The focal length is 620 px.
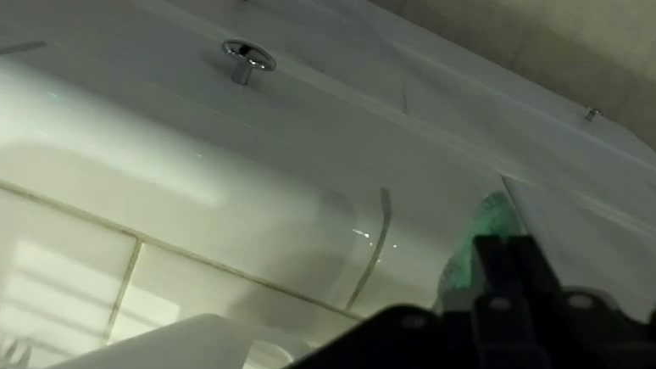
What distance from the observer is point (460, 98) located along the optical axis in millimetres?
610

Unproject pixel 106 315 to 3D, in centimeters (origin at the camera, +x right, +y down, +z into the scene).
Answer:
(-9.1, 5.5, 26.8)

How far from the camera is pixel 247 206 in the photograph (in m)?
0.244

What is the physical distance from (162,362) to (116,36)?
8.15 inches

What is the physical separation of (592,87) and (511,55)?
17.0cm

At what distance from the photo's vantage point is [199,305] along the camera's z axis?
0.865 ft

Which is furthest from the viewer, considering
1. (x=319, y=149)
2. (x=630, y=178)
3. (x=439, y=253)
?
(x=630, y=178)

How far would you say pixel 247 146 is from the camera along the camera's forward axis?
0.261 m

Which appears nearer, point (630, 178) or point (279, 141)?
point (279, 141)

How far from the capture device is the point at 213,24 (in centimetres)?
44.7

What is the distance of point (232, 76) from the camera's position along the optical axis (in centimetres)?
36.0

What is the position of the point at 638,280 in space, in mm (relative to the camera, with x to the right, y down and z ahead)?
(184, 57, 351)

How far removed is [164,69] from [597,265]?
10.18 inches

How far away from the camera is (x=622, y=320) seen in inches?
4.59

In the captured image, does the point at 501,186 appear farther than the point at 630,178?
No

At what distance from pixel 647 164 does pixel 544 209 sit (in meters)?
0.450

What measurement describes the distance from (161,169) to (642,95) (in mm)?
1126

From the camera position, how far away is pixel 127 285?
10.32 inches

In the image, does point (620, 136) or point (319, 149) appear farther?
point (620, 136)

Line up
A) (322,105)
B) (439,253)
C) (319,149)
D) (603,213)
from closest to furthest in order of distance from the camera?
(439,253), (319,149), (322,105), (603,213)

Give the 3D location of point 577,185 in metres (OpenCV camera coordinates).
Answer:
(0.207, 0.001, 0.497)

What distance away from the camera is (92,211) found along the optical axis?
0.249 m

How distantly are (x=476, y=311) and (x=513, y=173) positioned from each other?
13.53 inches
